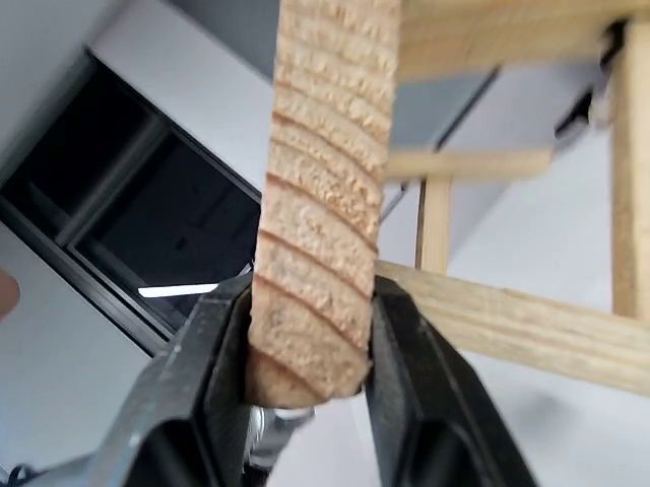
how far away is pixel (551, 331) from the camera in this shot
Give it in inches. Estimated at 4.4 inches.
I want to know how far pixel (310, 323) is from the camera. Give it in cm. 7.0 centimetres from the camera.
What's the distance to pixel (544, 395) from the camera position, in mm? Pixel (544, 395) sits about 310 millimetres away.
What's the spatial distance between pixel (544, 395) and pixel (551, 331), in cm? Best guess: 26.8 centimetres.
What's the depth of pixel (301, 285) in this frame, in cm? Looks like 7.2 centimetres.
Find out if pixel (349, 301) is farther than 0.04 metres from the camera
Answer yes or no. Yes.
